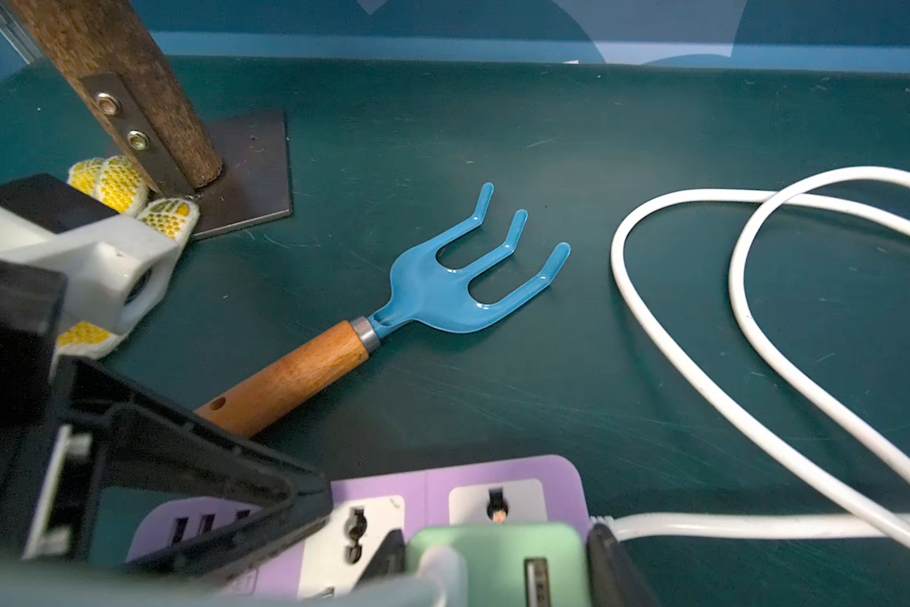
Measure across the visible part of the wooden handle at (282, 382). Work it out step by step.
True span ~ 2.2 cm
Edges: (271, 364), (296, 405)
Span in the image = sqrt((296 - 271)**2 + (405 - 364)**2) = 48 px
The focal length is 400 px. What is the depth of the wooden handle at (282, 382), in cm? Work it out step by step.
Distance from the camera = focal length * true span / span in the image = 400 * 2.2 / 48 = 18.3 cm
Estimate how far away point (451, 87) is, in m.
0.370
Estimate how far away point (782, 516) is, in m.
0.155
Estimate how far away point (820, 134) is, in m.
0.307
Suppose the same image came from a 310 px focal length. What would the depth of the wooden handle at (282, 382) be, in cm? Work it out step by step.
Distance from the camera = focal length * true span / span in the image = 310 * 2.2 / 48 = 14.2 cm
